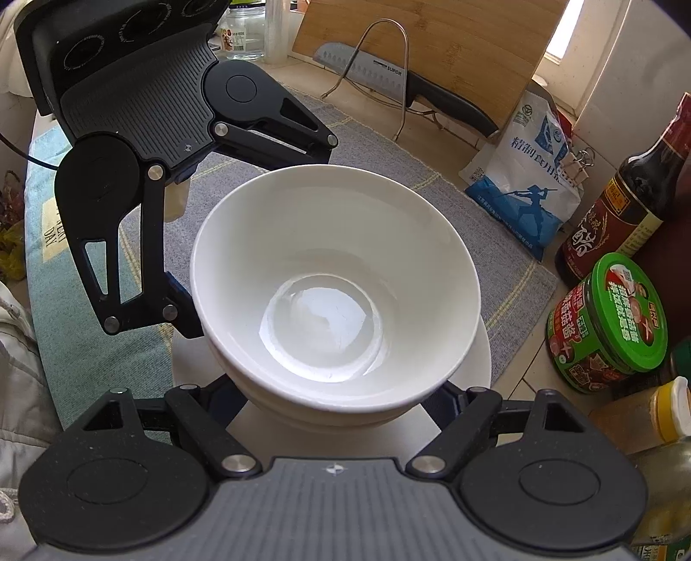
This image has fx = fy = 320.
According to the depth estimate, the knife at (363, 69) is 35.5 cm from the camera.
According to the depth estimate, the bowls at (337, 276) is 14.7 cm from the camera.
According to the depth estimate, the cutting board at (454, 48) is 27.6 cm from the camera.
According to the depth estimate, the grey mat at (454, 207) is 30.7 cm from the camera.
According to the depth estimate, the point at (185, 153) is 12.7 cm from the camera.
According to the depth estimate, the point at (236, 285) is 11.8 cm from the camera.
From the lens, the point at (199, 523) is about 3.9 cm away.
